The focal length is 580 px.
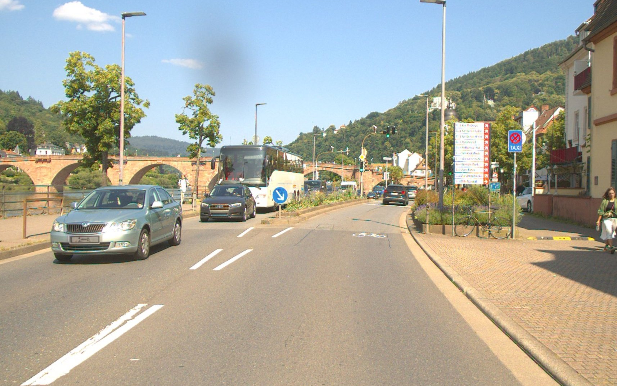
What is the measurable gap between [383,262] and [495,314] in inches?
179

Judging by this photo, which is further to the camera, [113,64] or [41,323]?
[113,64]

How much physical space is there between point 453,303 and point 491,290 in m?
0.89

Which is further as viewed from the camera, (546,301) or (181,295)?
(181,295)

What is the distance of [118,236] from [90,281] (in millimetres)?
2151

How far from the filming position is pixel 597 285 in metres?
8.77

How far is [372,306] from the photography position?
23.8ft

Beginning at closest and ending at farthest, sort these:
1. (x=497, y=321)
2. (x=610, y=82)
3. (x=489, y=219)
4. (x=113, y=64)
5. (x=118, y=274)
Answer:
(x=497, y=321) < (x=118, y=274) < (x=489, y=219) < (x=610, y=82) < (x=113, y=64)

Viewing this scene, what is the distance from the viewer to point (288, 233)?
677 inches

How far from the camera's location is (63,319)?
6.68 m

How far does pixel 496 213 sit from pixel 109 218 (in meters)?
11.7

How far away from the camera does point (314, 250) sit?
13.2 m

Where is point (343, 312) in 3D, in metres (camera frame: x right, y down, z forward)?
(0.42, 1.36, 7.00)

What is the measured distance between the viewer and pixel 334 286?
8628mm

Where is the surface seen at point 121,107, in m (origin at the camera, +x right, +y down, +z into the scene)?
(-7.71, -3.37, 24.21)

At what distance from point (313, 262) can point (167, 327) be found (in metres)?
5.07

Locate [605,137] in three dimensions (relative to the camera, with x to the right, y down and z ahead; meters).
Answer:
(11.12, -1.99, 21.39)

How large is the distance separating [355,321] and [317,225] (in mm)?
13699

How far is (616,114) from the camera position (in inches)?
798

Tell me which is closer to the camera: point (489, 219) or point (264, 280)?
point (264, 280)

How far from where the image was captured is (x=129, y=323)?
20.9ft

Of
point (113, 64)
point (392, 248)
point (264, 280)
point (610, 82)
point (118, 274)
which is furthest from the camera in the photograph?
point (113, 64)

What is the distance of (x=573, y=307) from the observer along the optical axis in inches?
278
